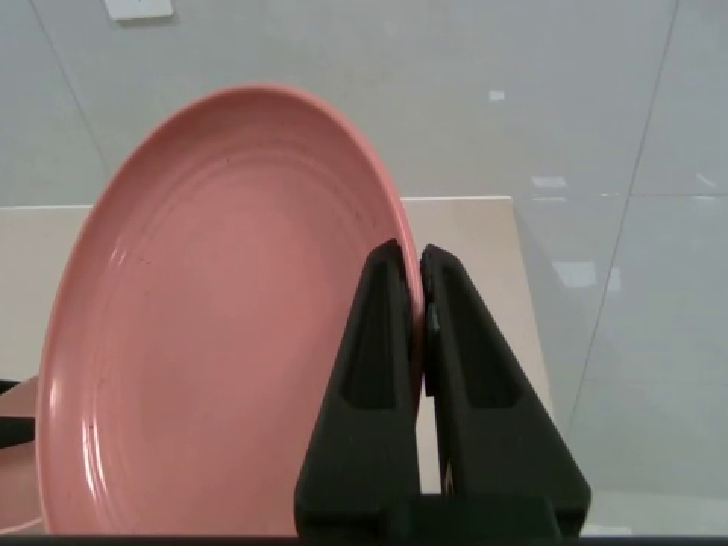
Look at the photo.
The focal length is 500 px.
Operator: I'd like the distance from the camera to the spot at column 385, row 219. Answer in a sentence.
Robot: From where the picture was taken, the spot at column 385, row 219 is about 128 mm away.
Operator: I'd like the distance from the camera to the spot at column 311, row 257. Answer in a sentence.
Robot: From where the picture was taken, the spot at column 311, row 257 is about 150 mm away.
Operator: I'd like the distance from the camera to the spot at column 358, row 28. Answer in a sentence.
Robot: From where the picture was taken, the spot at column 358, row 28 is about 583 mm away.
Operator: I'd like the distance from the camera to the spot at column 257, row 261. Answer in a sentence.
Robot: From where the picture was taken, the spot at column 257, row 261 is about 163 mm away.
